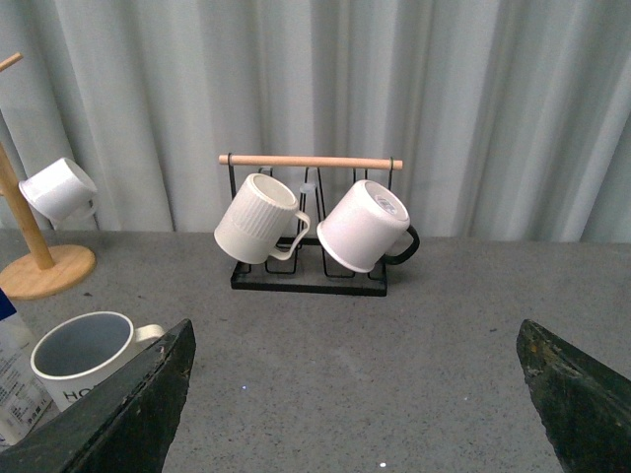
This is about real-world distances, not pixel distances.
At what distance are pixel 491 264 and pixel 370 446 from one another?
1.268 feet

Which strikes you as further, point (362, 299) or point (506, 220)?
point (506, 220)

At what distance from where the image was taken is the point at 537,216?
696 mm

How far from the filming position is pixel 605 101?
0.580 meters

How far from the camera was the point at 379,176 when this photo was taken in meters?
0.549

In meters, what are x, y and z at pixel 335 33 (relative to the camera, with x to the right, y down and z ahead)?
(0.029, -0.306, 0.576)

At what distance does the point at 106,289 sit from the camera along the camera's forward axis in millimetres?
572

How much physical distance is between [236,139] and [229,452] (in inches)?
17.69

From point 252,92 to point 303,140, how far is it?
0.106 meters

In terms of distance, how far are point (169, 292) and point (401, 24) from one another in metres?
0.501

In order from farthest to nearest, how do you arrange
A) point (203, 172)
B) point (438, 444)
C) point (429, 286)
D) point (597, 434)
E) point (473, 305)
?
point (203, 172) > point (429, 286) > point (473, 305) > point (438, 444) > point (597, 434)

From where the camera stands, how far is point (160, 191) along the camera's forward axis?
0.687 metres

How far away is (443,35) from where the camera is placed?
22.36 inches

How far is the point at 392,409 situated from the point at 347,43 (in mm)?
507

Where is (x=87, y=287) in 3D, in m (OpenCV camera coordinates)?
(-0.339, 0.068, 0.577)

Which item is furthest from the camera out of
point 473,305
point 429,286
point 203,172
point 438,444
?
point 203,172

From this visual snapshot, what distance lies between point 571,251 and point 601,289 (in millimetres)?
108

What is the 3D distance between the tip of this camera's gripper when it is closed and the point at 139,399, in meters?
0.050

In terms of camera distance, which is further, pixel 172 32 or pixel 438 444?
pixel 172 32

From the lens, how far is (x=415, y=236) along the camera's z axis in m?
0.511

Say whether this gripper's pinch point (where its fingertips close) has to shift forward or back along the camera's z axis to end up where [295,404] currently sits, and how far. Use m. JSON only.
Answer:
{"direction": "forward", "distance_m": 0.302}

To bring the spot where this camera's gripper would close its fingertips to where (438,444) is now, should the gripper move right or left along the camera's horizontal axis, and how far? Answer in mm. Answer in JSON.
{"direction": "right", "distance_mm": 107}

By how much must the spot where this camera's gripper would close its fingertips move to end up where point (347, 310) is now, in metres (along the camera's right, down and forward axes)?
(0.034, 0.071, 0.429)

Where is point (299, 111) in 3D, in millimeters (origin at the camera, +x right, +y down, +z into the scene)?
(-26, -200, 607)

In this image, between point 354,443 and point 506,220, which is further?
point 506,220

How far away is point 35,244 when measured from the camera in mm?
575

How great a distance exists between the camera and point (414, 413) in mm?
394
